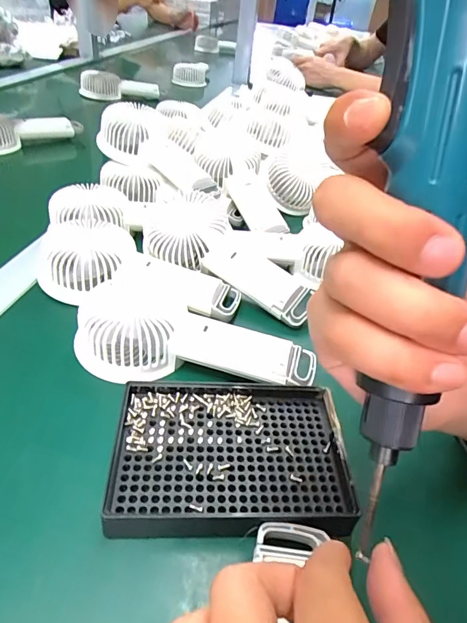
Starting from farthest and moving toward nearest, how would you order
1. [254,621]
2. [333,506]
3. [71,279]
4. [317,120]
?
[317,120] → [71,279] → [333,506] → [254,621]

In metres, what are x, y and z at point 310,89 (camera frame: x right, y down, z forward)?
(0.199, -0.575, 1.065)

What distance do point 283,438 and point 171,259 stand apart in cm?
19.2

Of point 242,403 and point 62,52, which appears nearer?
point 242,403

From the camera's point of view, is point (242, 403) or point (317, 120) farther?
point (317, 120)

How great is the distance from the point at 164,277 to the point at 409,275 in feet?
0.843

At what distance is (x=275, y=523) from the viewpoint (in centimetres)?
21.7

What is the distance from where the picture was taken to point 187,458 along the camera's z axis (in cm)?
24.5

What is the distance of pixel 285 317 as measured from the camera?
1.182ft

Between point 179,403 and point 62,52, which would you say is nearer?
point 179,403

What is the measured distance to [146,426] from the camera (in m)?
0.259

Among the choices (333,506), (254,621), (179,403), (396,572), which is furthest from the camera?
(179,403)

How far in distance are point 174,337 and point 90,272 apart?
109mm

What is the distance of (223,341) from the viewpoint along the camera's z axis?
302mm

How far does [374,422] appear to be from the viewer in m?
0.154

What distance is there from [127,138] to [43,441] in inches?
16.52

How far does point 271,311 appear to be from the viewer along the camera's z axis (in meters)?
0.364

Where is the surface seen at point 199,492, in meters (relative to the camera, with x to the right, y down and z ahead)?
(-0.019, 0.101, 0.230)

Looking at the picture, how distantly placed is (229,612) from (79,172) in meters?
0.701

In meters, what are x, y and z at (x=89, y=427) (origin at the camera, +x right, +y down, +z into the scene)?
(-0.210, 0.169, 0.601)

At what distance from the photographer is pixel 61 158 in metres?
0.674

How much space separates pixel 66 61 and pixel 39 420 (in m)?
0.896

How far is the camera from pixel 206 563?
21.6cm
